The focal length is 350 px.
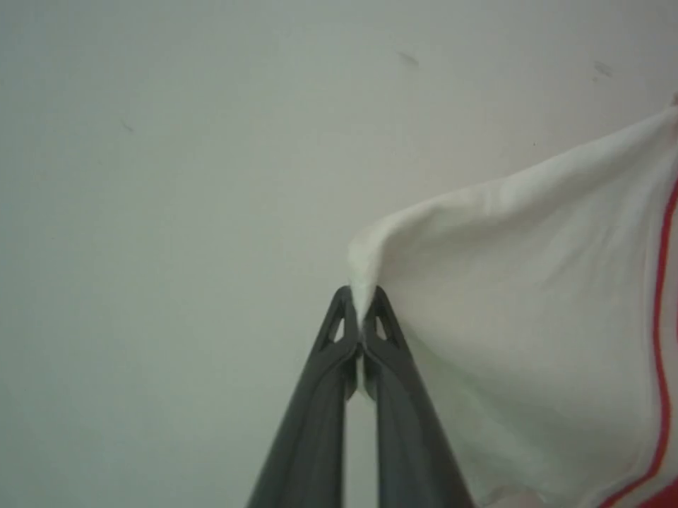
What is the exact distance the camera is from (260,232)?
20.1 centimetres

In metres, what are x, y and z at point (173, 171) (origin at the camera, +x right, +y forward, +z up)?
(-0.094, 0.208, 0.047)

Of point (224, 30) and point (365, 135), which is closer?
point (365, 135)

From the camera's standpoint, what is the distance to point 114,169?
0.705ft

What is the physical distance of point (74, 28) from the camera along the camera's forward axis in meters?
0.217

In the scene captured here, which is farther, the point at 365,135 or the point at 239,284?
the point at 239,284

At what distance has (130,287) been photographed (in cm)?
22.6

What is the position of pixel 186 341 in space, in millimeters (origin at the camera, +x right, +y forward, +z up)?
(-93, 225, -54)

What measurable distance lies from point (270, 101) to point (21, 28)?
0.156 metres

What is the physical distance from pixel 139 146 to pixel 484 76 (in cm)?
20.0

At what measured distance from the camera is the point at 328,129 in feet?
0.626

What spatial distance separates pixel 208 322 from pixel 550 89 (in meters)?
0.229

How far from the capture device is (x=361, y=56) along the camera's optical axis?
0.192 m

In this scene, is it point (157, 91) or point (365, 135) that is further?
point (157, 91)

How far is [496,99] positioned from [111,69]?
0.763ft

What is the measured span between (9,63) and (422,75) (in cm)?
24.3

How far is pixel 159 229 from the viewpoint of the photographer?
8.34 inches

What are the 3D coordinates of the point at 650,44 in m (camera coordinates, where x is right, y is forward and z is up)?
(0.155, 0.152, 0.105)

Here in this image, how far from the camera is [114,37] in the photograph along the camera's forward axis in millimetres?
215

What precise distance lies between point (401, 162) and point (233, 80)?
112 mm

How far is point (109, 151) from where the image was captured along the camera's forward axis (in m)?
0.217
